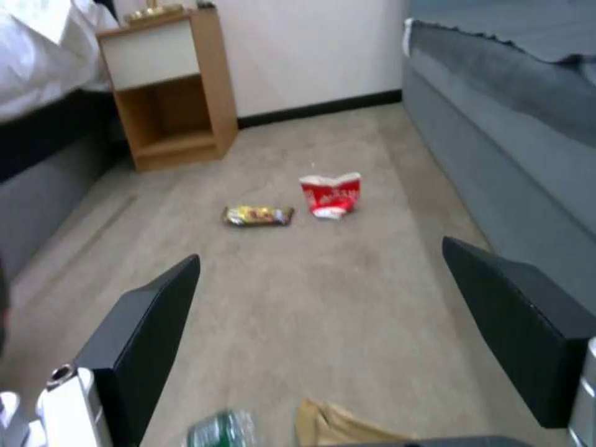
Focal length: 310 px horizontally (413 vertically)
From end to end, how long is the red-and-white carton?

14.7 cm

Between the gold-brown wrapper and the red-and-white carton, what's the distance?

20.9 cm

